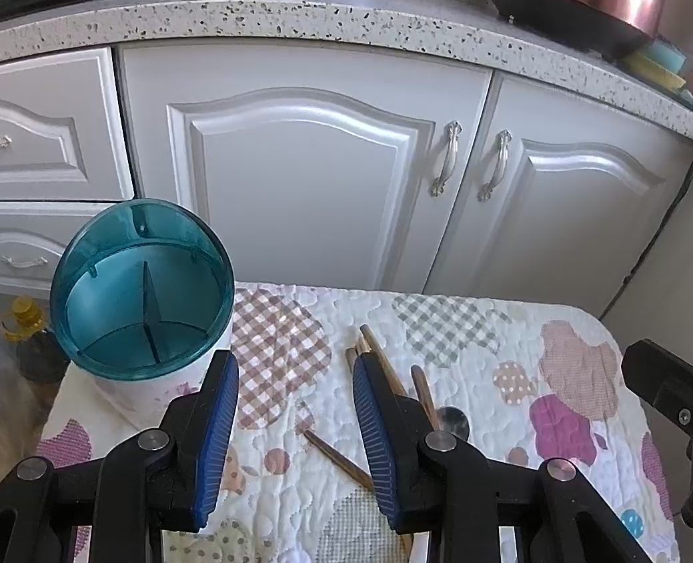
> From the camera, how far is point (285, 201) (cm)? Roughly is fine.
Maybe 54 cm.
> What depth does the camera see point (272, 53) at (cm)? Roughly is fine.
That's 39 cm.
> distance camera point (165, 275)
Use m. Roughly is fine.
Roughly 0.28 m from the viewpoint.
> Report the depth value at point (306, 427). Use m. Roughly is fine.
I'd estimate 0.31 m.
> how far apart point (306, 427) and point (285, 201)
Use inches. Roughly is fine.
It's about 13 in.
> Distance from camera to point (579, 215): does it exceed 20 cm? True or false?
true
